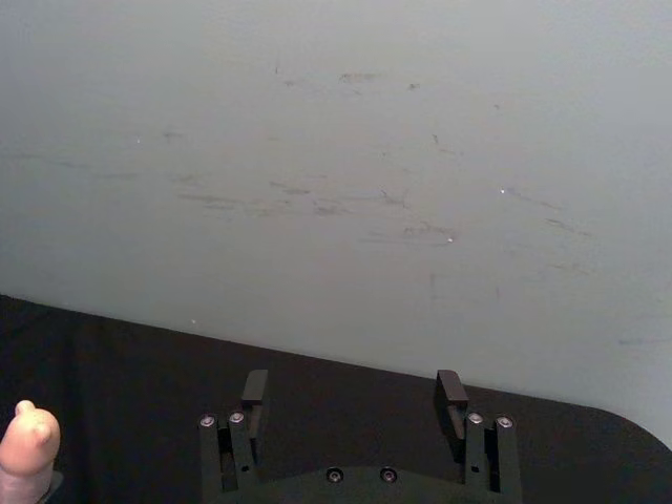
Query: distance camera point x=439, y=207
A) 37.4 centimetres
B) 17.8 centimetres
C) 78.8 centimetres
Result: A
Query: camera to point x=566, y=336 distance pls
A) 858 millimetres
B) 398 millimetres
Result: B
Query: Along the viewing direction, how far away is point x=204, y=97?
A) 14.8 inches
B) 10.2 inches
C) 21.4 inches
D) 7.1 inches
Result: A
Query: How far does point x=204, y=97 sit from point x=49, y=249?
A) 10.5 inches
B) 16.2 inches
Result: A
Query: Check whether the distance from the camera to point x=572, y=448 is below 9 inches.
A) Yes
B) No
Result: B
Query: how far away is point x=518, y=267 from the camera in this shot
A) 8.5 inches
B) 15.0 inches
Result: B
